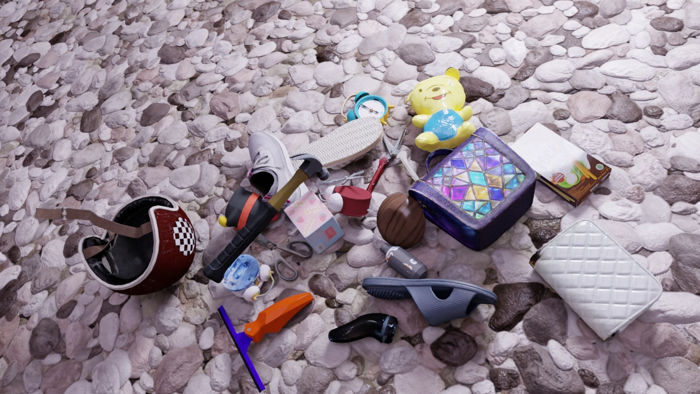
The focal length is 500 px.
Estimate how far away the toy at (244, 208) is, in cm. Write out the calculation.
Edge pixels: (253, 192), (225, 227)
Actual size parallel to the image plane ≈ 10.4 cm
Size in the image = √((253 - 225)² + (227 - 192)²) = 45 px
Depth = focal length · actual size / size in the image = 500 · 10.4 / 45 = 115.6 cm
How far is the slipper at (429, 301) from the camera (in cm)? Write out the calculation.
Edge pixels: (367, 292), (496, 296)
Actual size parallel to the image plane ≈ 24.9 cm
Size in the image = √((496 - 367)² + (296 - 292)²) = 129 px
Depth = focal length · actual size / size in the image = 500 · 24.9 / 129 = 96.5 cm
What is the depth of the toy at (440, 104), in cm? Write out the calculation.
Edge pixels: (433, 76), (449, 149)
Actual size parallel to the image plane ≈ 17.5 cm
Size in the image = √((449 - 433)² + (149 - 76)²) = 75 px
Depth = focal length · actual size / size in the image = 500 · 17.5 / 75 = 116.7 cm
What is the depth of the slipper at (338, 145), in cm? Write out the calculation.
Edge pixels: (294, 153), (382, 126)
Actual size parallel to the image plane ≈ 22.7 cm
Size in the image = √((382 - 294)² + (153 - 126)²) = 92 px
Depth = focal length · actual size / size in the image = 500 · 22.7 / 92 = 123.4 cm
